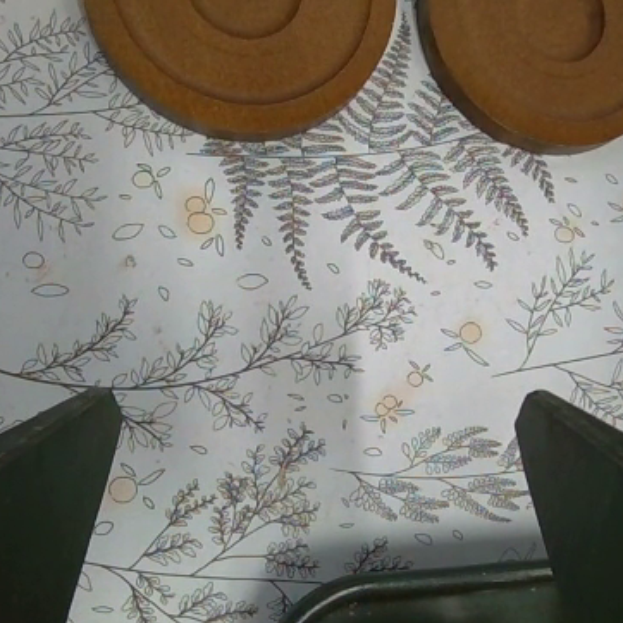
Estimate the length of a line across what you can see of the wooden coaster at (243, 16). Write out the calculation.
True size: about 10.4 cm
Edges: (90, 19), (393, 19)
Size in pixels = 393 - 90 = 303 px
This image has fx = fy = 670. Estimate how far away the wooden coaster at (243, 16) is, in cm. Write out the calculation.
Distance = focal length * true size / size in pixels = 670 * 10.4 / 303 = 23.0 cm
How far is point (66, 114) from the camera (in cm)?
22.4
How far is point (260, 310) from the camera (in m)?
0.234
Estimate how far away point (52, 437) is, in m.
0.116
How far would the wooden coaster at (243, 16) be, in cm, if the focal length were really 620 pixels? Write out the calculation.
Distance = focal length * true size / size in pixels = 620 * 10.4 / 303 = 21.3 cm
